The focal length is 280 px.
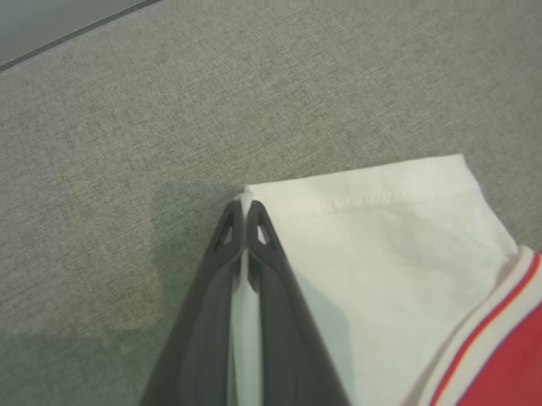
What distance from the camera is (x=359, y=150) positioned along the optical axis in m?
0.13

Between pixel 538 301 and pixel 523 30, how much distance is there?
0.518 feet

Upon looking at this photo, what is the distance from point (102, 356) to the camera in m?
0.10

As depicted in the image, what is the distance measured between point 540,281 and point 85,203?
8.10 inches

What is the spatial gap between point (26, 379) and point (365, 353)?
5.27 inches

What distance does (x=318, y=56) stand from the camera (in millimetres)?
141

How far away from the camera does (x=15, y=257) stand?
0.318 ft

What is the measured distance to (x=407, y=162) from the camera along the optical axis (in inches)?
5.34

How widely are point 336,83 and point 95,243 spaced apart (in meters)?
0.13

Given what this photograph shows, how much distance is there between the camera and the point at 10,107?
10.9 cm

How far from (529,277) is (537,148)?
70 millimetres

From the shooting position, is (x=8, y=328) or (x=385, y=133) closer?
(x=8, y=328)

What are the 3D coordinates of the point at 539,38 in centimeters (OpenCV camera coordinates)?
(16.3, -10.0, 17.4)

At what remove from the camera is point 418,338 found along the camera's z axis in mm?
125

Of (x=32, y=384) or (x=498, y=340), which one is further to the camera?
(x=498, y=340)

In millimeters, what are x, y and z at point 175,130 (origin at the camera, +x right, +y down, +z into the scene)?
(-43, -33, 119)

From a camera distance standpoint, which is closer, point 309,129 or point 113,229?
point 113,229

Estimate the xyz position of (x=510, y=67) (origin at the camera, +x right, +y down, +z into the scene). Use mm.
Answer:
(135, -77, 163)

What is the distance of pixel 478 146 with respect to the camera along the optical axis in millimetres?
148

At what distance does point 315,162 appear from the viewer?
0.13 m

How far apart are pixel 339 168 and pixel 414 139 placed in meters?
0.04
